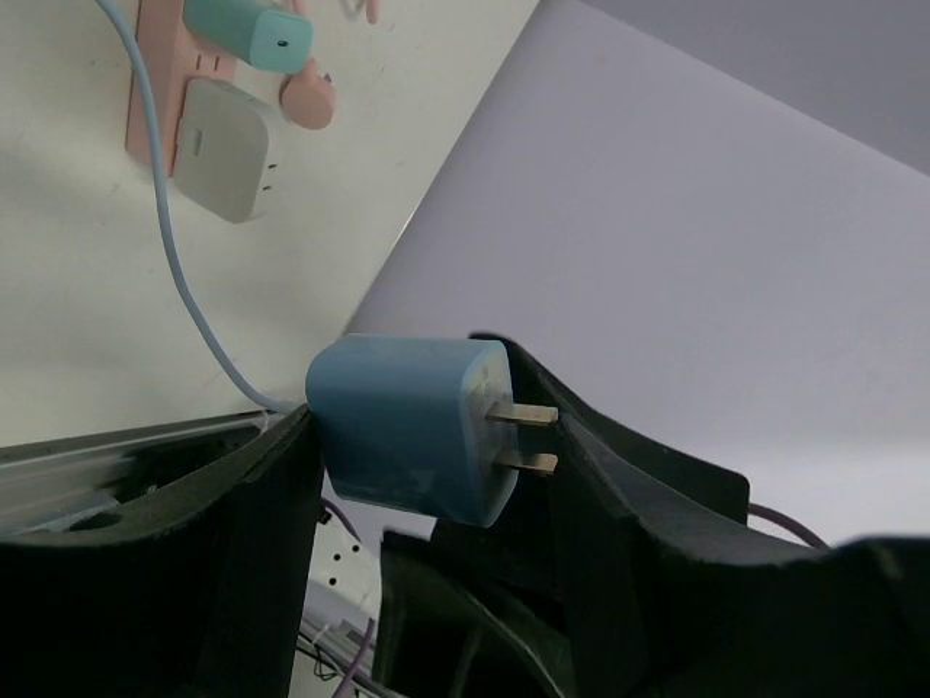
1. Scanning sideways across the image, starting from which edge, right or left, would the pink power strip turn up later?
right
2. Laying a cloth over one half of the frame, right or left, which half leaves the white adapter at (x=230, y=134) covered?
left
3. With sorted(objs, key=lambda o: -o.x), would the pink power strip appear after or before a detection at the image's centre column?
after
